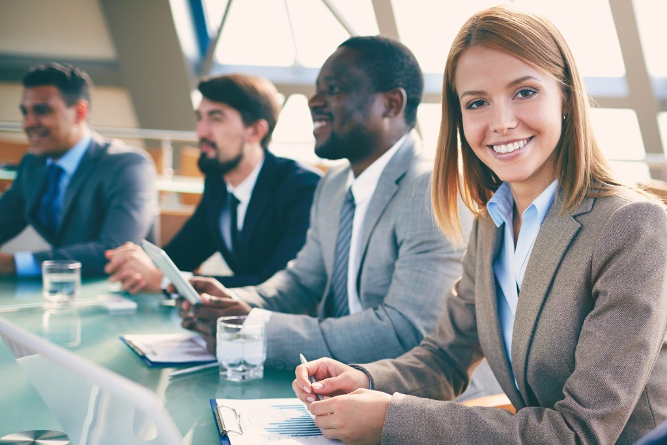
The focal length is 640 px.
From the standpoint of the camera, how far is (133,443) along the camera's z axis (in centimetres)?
57

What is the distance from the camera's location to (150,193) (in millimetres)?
2918

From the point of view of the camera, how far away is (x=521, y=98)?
1172 millimetres

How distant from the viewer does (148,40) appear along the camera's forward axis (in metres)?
9.24

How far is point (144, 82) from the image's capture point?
9.61 metres

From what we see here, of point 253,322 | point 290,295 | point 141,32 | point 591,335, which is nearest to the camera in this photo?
point 591,335

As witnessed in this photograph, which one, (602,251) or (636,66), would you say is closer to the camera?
(602,251)

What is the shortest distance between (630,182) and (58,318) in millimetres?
1518

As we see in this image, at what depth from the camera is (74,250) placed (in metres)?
2.50

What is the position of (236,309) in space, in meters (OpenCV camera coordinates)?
(-0.25, 0.22, 1.66)

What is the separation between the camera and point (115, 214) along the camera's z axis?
2760 mm

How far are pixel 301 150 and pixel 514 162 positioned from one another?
802 centimetres

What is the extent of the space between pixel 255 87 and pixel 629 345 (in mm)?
2324

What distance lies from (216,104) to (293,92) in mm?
6557

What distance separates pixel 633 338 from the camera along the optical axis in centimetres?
95

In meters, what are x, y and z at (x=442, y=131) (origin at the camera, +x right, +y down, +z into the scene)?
(0.23, -0.19, 1.38)

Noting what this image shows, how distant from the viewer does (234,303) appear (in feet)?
5.44

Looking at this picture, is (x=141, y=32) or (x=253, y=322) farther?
(x=141, y=32)

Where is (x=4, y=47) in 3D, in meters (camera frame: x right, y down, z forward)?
(-4.85, -2.58, 9.49)

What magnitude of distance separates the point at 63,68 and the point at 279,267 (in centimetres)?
151

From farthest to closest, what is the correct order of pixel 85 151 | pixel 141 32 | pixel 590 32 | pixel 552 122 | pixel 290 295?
pixel 141 32 → pixel 590 32 → pixel 85 151 → pixel 290 295 → pixel 552 122

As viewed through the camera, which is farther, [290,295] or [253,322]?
[290,295]

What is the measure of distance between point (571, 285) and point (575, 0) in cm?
644
